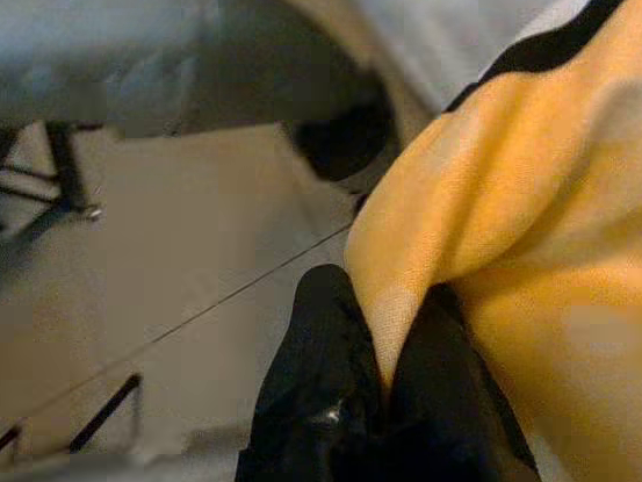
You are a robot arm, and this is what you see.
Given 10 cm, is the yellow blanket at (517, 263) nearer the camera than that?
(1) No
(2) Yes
(2) Yes
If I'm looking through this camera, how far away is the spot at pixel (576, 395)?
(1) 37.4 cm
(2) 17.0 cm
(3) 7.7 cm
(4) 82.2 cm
(3) 7.7 cm
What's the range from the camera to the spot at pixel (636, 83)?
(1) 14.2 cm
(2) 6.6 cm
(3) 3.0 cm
(2) 6.6 cm
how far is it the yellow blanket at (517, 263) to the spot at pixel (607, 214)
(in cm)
1.5 cm
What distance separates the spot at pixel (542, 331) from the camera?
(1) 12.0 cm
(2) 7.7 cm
(2) 7.7 cm
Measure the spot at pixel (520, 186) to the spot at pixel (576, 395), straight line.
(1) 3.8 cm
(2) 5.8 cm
(1) 3.8 cm
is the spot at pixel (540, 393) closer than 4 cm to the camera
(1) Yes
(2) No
(2) No
